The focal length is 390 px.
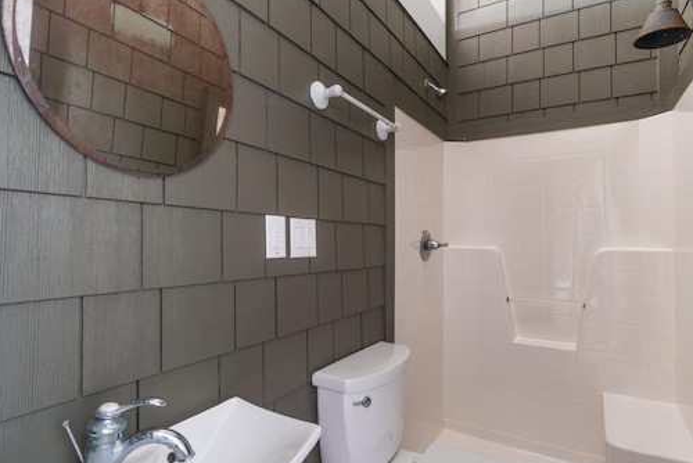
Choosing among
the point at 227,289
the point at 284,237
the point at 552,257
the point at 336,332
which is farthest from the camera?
the point at 552,257

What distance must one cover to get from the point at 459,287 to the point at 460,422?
81 cm

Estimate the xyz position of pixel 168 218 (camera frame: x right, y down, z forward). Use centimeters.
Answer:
(-40, -3, 88)

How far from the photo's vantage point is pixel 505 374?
225cm

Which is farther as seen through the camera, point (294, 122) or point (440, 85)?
point (440, 85)

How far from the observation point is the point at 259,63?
1126mm

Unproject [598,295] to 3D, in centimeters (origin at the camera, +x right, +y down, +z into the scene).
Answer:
(133, 34, 204)

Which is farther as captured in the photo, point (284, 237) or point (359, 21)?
point (359, 21)

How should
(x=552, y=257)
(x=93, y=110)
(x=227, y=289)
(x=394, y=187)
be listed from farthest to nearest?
(x=552, y=257), (x=394, y=187), (x=227, y=289), (x=93, y=110)

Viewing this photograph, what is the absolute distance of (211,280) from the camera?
972 mm

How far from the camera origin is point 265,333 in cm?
112

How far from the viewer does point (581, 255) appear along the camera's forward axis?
212 centimetres

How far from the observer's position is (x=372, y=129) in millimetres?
1684

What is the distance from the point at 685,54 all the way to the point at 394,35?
1.30 metres

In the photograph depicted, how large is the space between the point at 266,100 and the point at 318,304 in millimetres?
675

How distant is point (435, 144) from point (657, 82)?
1.15 m

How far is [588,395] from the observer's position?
6.67ft

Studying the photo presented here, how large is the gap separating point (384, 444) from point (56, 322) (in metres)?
1.09

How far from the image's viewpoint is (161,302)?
0.86 m

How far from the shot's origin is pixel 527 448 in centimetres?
217

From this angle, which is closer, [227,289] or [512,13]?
[227,289]

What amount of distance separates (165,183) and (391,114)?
121 cm

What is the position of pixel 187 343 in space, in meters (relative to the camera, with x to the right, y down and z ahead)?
(-0.37, 0.26, 0.92)
